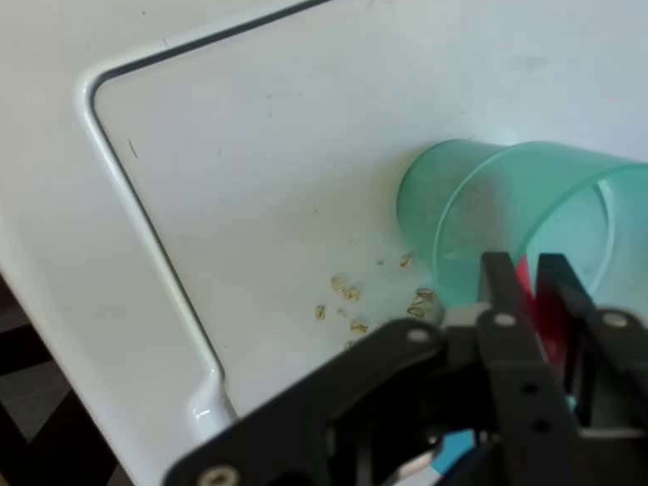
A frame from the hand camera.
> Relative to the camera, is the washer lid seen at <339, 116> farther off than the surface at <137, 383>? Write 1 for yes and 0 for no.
0
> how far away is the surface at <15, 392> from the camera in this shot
55 inches
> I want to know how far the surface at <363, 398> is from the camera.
4 inches
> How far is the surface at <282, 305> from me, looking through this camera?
14 inches
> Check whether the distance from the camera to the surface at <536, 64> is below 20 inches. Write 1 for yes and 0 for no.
1
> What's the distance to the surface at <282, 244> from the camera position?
13 inches
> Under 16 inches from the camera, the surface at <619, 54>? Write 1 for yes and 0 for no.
1
